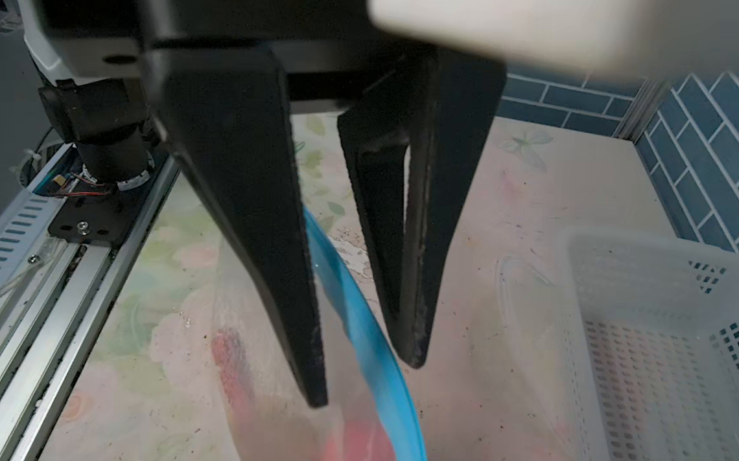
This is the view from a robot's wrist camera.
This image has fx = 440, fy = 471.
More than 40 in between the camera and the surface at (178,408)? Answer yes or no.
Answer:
no
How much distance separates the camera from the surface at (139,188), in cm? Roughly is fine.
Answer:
around 55 cm
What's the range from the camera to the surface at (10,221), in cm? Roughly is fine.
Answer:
around 51 cm
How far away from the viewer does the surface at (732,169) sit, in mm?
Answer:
around 567 mm
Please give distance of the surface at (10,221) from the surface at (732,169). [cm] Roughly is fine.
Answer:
around 89 cm
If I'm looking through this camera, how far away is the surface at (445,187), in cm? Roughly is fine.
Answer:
around 10 cm
